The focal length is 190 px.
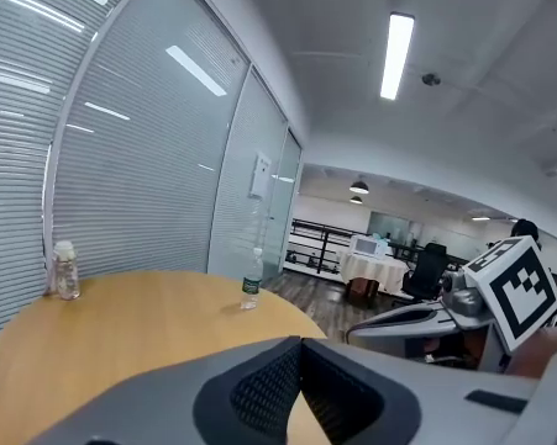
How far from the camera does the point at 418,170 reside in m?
2.61

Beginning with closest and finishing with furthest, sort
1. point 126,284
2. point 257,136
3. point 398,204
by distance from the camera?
point 126,284 → point 257,136 → point 398,204

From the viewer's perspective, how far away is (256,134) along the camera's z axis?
183.0 cm

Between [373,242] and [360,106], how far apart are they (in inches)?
96.29

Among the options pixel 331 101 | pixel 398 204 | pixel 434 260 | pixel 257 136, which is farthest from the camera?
pixel 398 204

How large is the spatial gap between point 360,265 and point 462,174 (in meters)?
2.51

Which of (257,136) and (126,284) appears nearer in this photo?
(126,284)

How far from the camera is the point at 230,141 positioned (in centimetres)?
148.5

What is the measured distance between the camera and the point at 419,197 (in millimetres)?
3551

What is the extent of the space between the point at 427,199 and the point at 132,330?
16.132 feet

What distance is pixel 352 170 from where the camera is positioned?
304.9cm

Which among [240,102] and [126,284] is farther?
[240,102]

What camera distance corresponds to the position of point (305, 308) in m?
2.10

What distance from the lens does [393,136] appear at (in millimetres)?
2751

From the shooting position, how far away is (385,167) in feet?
9.27

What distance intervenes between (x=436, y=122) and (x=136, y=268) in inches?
167.15

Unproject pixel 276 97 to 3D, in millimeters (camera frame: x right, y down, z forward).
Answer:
(-52, -1395, 1943)

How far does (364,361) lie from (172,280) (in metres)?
0.89

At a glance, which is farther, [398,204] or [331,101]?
[398,204]

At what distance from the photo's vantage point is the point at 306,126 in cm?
308.3

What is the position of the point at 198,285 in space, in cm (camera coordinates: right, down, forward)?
(-35.6, 26.6, 76.2)

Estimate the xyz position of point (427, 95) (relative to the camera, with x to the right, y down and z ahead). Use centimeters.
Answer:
(239.4, -226.3, 231.5)

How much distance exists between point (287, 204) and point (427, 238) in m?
3.31
